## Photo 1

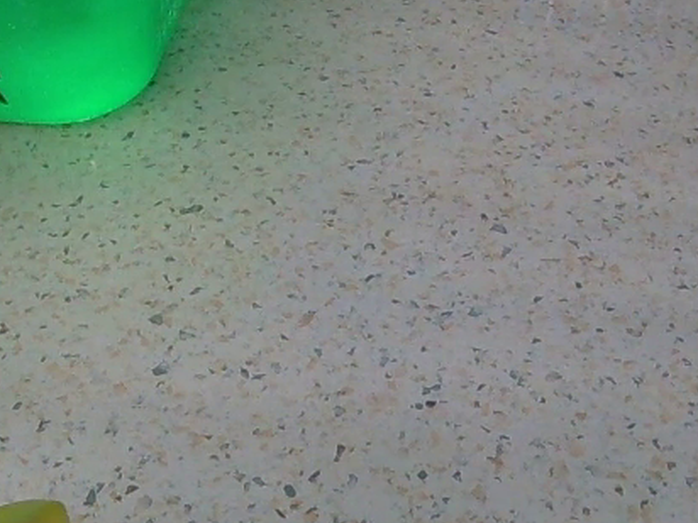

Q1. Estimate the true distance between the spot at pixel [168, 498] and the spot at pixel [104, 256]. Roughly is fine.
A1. 8cm

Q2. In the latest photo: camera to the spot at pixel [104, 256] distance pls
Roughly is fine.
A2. 21cm

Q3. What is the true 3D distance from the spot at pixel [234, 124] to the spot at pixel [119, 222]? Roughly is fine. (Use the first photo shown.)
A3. 6cm

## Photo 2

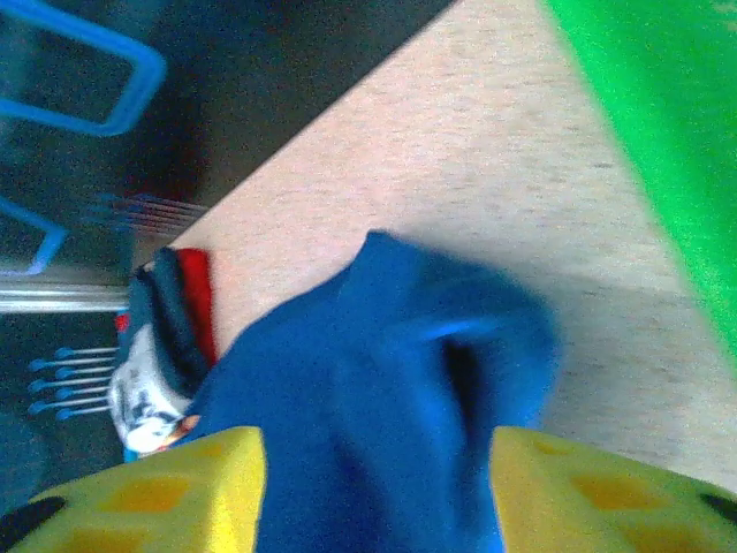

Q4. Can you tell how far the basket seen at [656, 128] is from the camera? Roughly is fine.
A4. 14cm

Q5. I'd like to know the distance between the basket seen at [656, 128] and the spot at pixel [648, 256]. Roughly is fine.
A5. 11cm

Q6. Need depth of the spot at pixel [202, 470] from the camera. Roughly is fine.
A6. 7cm

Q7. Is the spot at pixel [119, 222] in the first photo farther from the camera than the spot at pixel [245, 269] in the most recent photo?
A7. no

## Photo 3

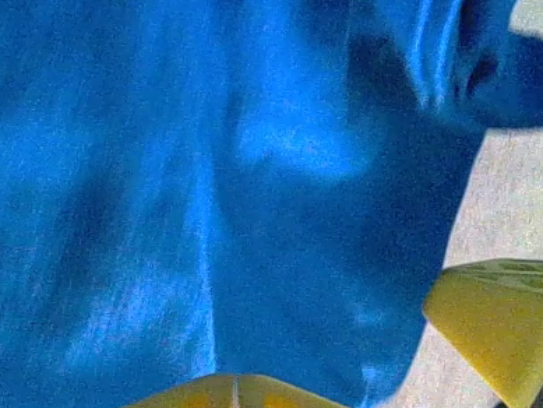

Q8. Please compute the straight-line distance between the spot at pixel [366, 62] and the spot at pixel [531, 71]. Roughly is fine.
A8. 8cm

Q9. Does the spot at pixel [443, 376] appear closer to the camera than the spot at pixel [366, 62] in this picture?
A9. no

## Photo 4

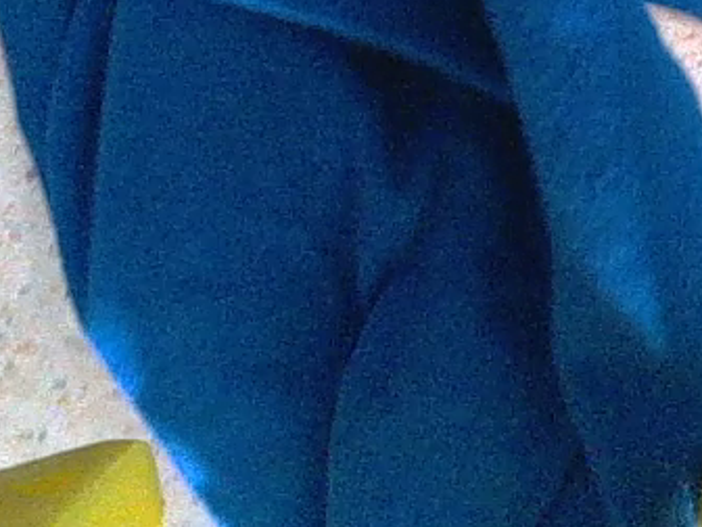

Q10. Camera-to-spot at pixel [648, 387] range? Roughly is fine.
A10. 9cm

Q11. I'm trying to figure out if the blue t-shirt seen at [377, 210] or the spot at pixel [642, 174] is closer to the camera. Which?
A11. the spot at pixel [642, 174]

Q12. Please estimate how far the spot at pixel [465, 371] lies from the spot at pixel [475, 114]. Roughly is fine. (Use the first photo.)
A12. 11cm

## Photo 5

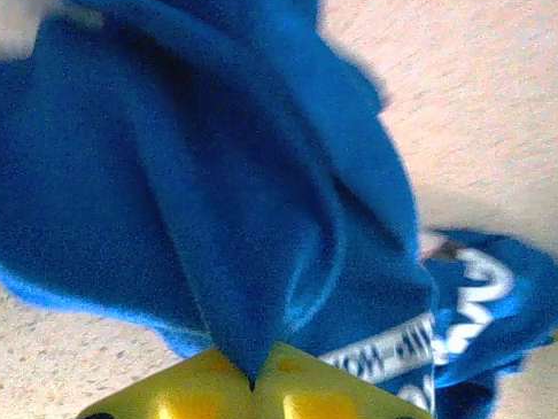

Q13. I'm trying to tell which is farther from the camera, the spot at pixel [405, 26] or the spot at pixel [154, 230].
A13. the spot at pixel [405, 26]

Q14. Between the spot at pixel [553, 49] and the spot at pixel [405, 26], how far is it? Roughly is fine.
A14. 15cm

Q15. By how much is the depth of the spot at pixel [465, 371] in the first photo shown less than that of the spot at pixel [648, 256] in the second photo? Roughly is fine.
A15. 5cm

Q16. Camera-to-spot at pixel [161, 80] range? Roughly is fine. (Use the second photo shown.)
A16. 36cm

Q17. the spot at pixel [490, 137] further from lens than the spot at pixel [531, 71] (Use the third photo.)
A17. yes

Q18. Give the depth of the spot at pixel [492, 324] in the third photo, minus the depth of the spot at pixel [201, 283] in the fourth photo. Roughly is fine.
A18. 3cm

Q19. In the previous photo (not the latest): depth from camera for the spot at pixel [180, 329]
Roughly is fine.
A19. 13cm

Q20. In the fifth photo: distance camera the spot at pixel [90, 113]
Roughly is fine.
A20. 14cm

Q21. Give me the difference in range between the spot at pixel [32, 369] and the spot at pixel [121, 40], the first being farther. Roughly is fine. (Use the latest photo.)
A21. 3cm

